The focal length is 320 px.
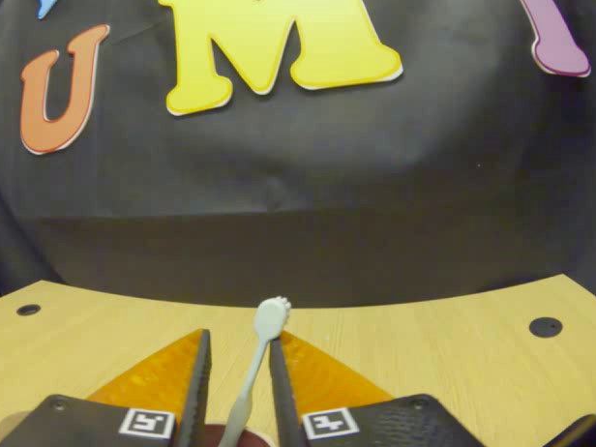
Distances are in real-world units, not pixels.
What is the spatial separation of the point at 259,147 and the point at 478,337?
420 mm

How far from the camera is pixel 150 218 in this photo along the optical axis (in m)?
0.454

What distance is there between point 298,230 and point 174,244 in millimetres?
200

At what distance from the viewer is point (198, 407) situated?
0.075 m

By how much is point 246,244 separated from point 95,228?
0.297 meters

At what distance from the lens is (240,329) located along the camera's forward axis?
0.429m

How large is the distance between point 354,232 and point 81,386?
16.70 inches

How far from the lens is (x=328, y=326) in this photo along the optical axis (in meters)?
0.422

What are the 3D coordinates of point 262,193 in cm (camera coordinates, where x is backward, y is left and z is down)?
(-41.8, 4.8, -4.5)

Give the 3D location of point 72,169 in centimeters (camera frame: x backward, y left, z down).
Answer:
(-47.3, 43.3, -11.4)

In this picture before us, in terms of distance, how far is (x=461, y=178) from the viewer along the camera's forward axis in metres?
0.364

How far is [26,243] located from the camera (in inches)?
21.71

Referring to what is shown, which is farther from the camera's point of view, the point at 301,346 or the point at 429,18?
the point at 429,18

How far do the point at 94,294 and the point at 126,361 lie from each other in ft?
0.897

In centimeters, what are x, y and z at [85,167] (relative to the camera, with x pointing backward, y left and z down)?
(-46.6, 39.0, -11.4)

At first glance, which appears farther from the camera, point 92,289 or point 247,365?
point 92,289

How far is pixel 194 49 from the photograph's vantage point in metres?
0.398

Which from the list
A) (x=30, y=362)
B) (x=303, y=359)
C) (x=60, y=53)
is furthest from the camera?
(x=60, y=53)

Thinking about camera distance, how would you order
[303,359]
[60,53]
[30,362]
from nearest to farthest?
[303,359]
[30,362]
[60,53]

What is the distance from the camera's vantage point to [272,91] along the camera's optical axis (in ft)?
1.287

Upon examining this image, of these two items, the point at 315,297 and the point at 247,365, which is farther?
the point at 315,297

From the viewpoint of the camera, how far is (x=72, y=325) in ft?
1.292

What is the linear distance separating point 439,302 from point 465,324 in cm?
7.5
